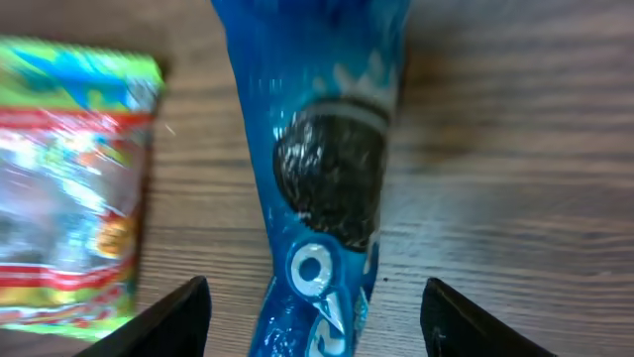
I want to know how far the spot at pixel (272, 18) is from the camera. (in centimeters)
about 7.8 centimeters
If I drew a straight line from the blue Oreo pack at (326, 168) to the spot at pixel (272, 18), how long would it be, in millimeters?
about 39 millimeters
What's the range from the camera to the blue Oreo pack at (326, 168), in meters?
about 0.085 meters
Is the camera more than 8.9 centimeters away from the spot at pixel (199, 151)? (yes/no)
yes
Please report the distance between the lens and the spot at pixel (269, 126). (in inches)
about 3.3 inches
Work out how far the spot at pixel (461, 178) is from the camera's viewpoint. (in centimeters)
about 11.9 centimeters
